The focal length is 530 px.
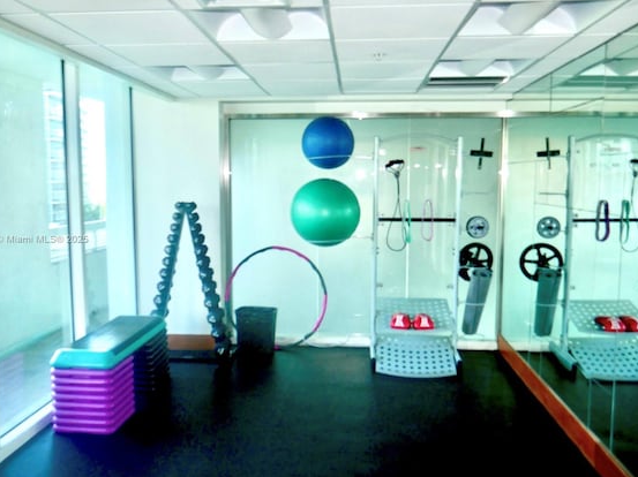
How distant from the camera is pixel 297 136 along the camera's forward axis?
5608 millimetres

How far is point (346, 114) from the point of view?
547cm

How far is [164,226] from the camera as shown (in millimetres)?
5440

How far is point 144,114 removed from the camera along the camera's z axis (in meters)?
5.36

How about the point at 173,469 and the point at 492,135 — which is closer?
the point at 173,469

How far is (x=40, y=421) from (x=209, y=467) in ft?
4.58

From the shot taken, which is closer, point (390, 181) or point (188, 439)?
point (188, 439)

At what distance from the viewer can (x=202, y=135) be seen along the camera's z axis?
5.37 m

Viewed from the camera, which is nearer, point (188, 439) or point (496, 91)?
point (188, 439)

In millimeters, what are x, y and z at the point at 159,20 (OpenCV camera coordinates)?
(-864, -1187, 2856)

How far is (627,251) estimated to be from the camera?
10.8 feet

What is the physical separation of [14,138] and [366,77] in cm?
269

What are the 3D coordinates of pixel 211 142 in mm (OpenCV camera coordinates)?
(-1095, -983, 5373)

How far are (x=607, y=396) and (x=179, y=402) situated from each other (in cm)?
306

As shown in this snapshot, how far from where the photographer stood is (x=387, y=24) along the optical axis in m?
2.93

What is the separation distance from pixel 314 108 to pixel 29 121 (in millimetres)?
2722

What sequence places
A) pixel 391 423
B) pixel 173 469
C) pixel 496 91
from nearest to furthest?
pixel 173 469 → pixel 391 423 → pixel 496 91

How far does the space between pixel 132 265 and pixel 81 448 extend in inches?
89.7

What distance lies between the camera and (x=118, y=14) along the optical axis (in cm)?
276

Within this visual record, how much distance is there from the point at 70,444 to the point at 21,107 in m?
2.37

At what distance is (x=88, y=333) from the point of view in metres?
4.05

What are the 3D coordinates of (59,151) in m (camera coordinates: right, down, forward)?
(-2.04, -0.68, 4.12)

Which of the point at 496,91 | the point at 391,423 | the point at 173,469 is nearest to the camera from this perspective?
the point at 173,469
